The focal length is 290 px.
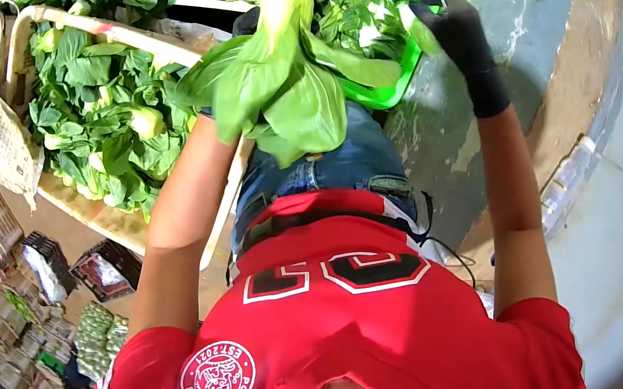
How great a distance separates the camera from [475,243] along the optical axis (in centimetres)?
54.2

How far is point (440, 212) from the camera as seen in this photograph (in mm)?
647

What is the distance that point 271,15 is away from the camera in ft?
0.727

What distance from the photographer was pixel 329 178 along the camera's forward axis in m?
0.427

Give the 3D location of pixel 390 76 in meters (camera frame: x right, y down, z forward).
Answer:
(0.074, -0.106, 0.247)

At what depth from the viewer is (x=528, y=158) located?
0.269 metres

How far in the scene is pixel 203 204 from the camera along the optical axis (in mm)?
308

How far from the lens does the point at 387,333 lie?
0.570ft

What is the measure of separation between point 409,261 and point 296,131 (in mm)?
143

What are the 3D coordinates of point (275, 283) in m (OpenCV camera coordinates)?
(-0.026, 0.066, 0.211)

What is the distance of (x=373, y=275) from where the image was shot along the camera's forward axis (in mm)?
209

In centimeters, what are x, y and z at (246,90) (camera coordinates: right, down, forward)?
(-5.6, -8.9, 23.6)

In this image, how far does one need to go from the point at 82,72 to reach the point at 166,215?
38.8cm

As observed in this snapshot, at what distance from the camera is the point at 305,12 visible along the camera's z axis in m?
0.229
